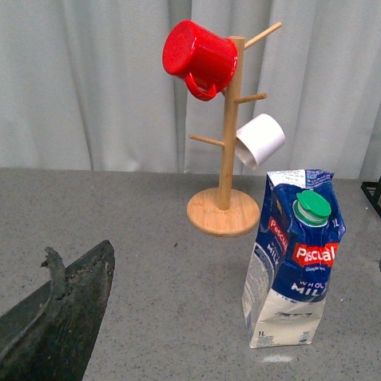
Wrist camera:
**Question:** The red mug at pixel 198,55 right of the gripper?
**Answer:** no

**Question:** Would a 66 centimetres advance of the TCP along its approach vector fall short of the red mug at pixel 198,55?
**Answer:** no

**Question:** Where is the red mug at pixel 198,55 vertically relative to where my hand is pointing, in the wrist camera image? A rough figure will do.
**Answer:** 2 centimetres up

